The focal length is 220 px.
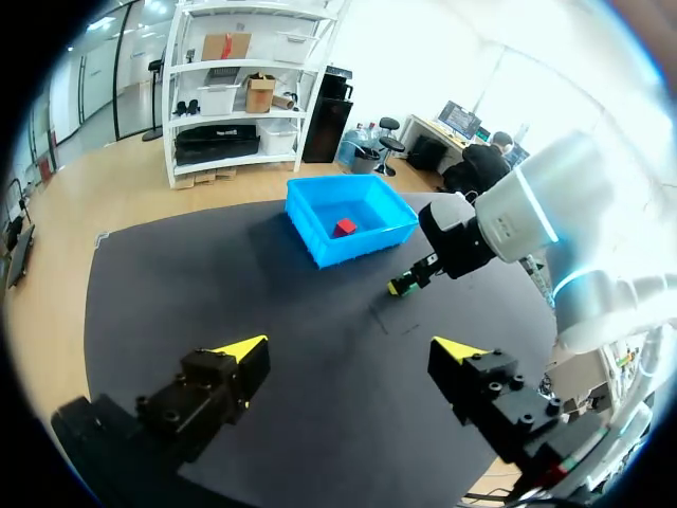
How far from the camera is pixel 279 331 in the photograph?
0.932 ft

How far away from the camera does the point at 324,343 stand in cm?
29.4

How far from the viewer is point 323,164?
6.778 ft

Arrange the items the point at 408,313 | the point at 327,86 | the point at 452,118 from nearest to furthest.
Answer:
the point at 408,313 → the point at 327,86 → the point at 452,118

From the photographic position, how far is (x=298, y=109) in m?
1.462

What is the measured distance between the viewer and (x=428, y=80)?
194.1cm

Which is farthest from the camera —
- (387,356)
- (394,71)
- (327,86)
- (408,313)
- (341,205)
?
(394,71)

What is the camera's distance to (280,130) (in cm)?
157.9

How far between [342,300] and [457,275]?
0.178 meters

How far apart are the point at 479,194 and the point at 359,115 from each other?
146.8 centimetres

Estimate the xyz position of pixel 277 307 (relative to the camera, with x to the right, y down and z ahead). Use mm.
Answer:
(-102, 70, 306)

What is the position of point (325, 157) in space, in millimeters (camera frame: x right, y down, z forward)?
(-228, -1005, 2032)

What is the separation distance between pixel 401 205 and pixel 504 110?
3.379 m

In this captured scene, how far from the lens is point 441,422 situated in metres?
0.250

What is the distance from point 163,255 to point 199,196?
1.378 metres

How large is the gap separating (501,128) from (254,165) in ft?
10.734

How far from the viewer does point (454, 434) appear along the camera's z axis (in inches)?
9.37

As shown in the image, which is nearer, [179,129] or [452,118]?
[179,129]

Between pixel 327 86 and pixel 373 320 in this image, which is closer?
pixel 373 320

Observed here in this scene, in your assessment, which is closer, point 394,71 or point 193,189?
point 193,189

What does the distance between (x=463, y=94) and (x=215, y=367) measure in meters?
3.644

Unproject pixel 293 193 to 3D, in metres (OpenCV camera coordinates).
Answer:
(-0.096, -0.115, 0.371)

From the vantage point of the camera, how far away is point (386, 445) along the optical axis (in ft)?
0.710
